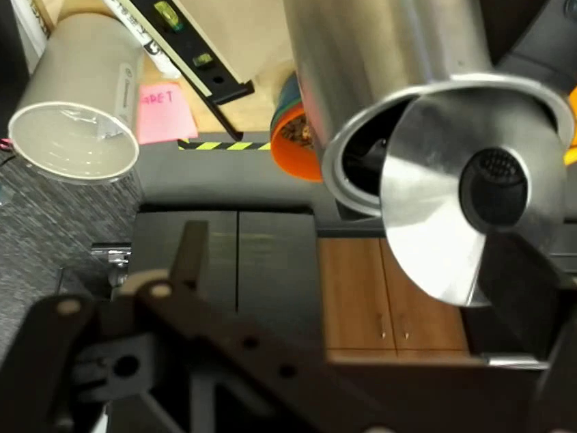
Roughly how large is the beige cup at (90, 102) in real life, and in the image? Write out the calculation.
Actual span ≈ 14.2 cm
Opposite edges: (55, 176), (126, 29)
Span in pixels = √((126 − 55)² + (176 − 29)²) = 163 px
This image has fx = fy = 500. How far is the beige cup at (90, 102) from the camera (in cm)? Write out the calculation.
Distance = focal length × actual span ÷ span in pixels = 500 × 14.2 ÷ 163 = 43.6 cm
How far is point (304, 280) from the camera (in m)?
2.597
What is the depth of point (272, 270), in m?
2.623
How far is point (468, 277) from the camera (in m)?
0.215
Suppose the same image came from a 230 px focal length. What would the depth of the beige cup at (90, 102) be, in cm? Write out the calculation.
Distance = focal length × actual span ÷ span in pixels = 230 × 14.2 ÷ 163 = 20.0 cm
